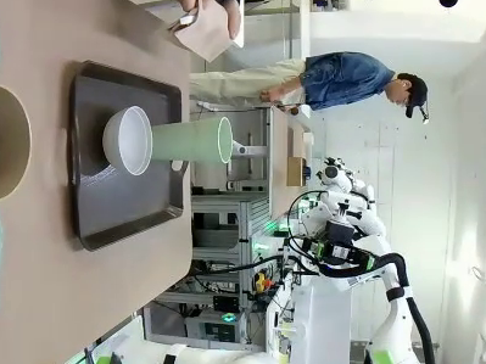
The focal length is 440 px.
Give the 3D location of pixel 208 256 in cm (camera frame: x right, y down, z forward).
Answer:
(-19.5, 41.6, 246.2)

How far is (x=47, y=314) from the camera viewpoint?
56.5 centimetres

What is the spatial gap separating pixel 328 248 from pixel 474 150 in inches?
168.76

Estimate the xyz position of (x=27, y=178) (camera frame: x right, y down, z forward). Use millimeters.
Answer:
(-287, -11, 543)

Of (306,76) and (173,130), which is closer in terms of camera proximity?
(173,130)

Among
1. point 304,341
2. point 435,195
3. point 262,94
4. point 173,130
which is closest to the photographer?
point 173,130

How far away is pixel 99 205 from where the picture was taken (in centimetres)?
71.0

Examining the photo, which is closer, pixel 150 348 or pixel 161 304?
pixel 150 348

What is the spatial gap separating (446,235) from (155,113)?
498.4 cm

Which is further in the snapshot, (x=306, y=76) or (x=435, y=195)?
(x=435, y=195)

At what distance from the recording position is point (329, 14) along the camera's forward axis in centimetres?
430.2

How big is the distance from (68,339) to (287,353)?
210.1cm

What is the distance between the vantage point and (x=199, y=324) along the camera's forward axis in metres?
3.390

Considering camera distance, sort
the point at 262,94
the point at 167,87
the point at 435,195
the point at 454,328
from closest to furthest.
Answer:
the point at 167,87
the point at 262,94
the point at 454,328
the point at 435,195

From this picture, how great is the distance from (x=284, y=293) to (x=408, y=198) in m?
3.116

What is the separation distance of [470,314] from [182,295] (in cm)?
333.0

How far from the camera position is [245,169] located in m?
4.488

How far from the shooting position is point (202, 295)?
253.9 centimetres

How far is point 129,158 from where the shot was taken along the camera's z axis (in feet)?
2.435

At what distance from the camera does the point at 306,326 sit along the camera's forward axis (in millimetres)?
2492

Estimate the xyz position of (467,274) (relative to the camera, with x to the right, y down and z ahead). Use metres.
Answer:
(2.501, 0.993, 4.419)

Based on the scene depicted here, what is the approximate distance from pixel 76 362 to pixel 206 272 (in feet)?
5.112

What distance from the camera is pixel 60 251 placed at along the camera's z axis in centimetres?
60.7
